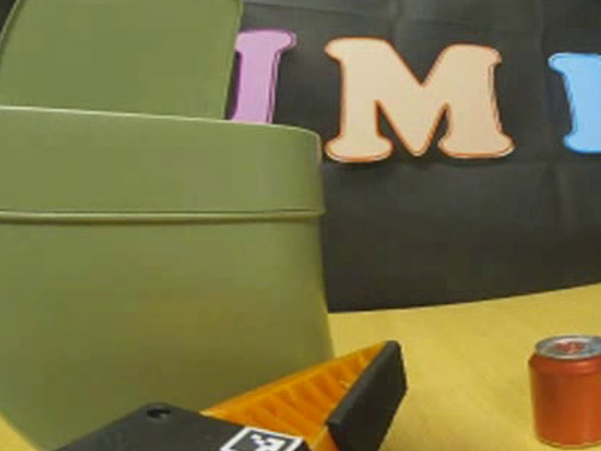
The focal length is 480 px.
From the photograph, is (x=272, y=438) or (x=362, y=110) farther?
(x=362, y=110)

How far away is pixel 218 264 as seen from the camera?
0.580 ft

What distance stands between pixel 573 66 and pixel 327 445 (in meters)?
0.935

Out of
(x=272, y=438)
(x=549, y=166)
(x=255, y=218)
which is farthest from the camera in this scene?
(x=549, y=166)

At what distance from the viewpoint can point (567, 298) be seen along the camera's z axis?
71.4 centimetres

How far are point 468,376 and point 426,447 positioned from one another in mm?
162

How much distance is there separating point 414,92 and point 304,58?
0.706ft

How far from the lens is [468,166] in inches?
30.86

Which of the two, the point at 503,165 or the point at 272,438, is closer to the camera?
the point at 272,438

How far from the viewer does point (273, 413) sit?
0.375 ft

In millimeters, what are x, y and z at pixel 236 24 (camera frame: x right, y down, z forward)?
(-67, -179, 357)

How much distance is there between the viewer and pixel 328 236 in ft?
2.663

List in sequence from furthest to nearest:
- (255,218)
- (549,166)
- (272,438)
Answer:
(549,166) > (255,218) > (272,438)

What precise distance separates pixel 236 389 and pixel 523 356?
0.419 metres

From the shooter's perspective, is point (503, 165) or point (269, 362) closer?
point (269, 362)

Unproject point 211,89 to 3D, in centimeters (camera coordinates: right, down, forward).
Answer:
(-7.8, -11.4, 35.4)

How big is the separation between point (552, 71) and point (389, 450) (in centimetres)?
81.9

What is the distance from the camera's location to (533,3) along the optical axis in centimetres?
76.3

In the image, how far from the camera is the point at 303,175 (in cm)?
18.6

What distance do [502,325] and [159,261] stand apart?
1.940 feet

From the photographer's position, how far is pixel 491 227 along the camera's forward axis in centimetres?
79.0

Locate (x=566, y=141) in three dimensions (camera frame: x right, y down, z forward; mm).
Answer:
(501, -181, 765)

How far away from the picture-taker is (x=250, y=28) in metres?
0.812
